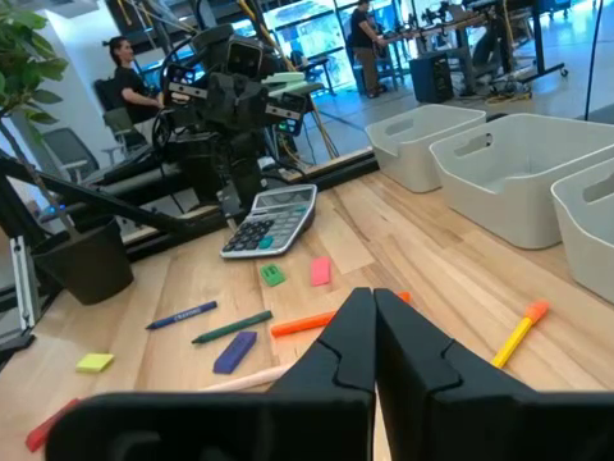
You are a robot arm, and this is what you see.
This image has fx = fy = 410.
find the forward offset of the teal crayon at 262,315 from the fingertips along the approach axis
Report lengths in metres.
Around 0.280 m

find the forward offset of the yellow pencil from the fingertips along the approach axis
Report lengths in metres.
Around 0.188 m

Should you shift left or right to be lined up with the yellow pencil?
Right

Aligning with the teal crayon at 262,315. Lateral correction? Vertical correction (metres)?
Left: 0.090 m and down: 0.177 m

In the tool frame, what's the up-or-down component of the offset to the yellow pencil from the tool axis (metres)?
Down: 0.113 m

